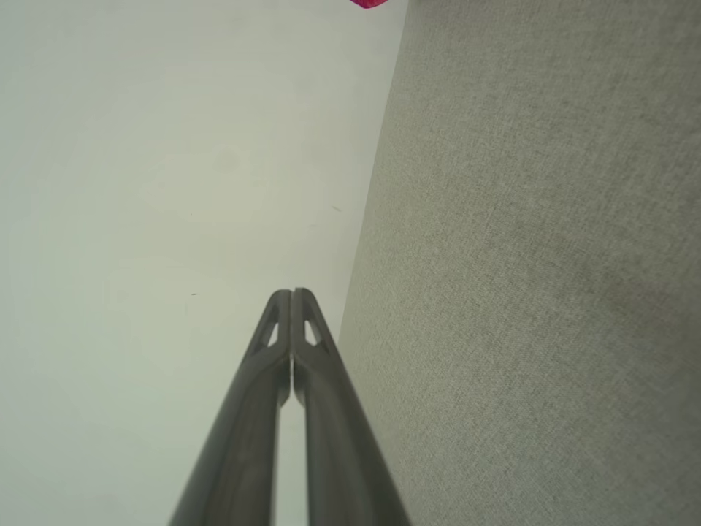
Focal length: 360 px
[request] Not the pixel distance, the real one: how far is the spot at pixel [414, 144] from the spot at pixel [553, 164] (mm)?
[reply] 160 mm
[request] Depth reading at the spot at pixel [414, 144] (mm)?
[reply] 316 mm
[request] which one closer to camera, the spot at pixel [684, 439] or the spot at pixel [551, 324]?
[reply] the spot at pixel [684, 439]
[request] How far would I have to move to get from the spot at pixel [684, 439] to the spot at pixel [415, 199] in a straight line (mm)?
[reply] 220 mm
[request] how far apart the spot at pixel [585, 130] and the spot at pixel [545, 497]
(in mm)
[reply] 157 mm
